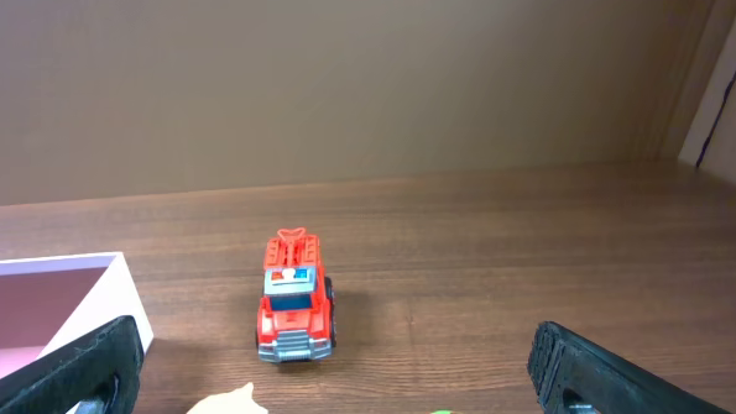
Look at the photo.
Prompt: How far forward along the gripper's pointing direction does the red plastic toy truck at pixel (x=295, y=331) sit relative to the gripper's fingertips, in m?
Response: 0.155 metres

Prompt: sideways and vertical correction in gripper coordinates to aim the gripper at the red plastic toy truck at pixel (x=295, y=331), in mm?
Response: Left 37 millimetres, down 149 millimetres

